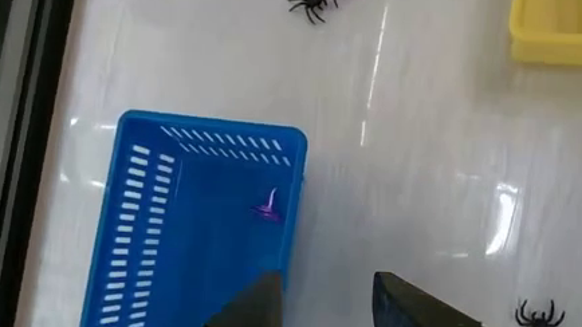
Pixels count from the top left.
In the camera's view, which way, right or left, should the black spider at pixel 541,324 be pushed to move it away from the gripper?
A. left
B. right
B
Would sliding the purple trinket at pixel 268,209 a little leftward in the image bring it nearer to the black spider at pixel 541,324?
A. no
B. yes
A
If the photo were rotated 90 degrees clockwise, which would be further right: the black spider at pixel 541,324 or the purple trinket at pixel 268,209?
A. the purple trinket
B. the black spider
A
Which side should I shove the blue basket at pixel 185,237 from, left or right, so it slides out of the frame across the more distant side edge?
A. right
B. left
B
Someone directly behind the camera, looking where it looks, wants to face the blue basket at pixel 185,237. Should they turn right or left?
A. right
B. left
B
